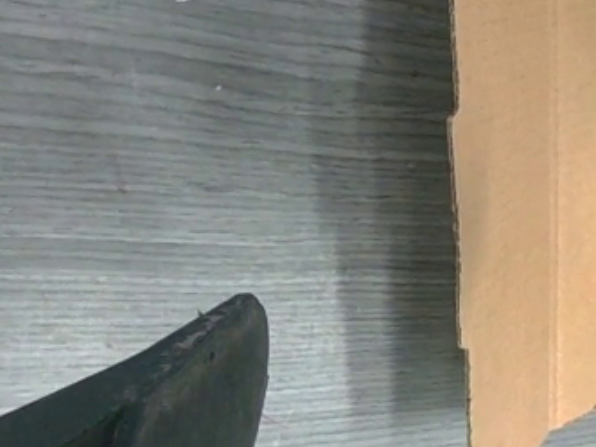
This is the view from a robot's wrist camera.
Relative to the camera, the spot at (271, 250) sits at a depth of 21.3 cm.
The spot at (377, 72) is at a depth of 21.0 cm.
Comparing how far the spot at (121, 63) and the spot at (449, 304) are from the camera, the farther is the spot at (449, 304).
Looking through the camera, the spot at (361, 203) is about 21.8 cm away.
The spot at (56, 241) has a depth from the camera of 19.4 cm.
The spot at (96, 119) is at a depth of 19.0 cm.
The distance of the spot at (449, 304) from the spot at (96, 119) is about 11.4 cm.
